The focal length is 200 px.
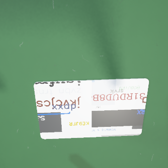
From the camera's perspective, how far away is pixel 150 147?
180 mm

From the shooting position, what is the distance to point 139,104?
15.8cm

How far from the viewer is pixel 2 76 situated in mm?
141

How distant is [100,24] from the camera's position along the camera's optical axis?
12.9 centimetres

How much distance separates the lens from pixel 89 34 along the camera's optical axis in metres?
0.13

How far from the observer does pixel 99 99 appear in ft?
0.50

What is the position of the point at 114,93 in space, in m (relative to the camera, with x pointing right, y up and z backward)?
(0.024, -0.008, -0.152)

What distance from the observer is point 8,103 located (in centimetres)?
15.1

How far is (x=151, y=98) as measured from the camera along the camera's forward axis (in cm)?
15.7

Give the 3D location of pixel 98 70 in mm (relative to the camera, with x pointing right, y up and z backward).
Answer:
(10, 10, -143)

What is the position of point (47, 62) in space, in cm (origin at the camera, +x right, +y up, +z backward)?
(-2.6, 1.5, -13.8)

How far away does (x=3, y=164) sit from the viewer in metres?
0.18
